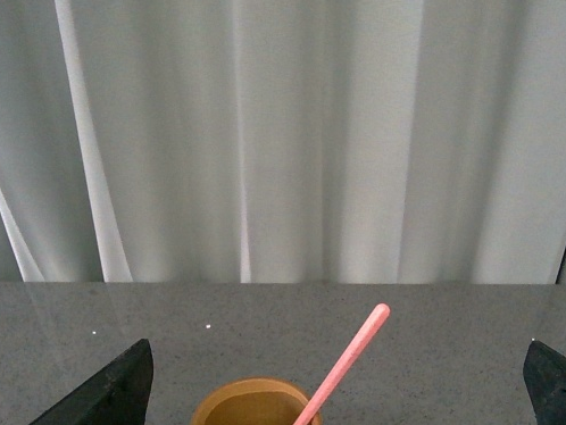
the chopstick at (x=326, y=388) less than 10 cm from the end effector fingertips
No.
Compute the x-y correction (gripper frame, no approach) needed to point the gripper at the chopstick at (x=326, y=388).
1.3 cm to the right; 14.2 cm down.
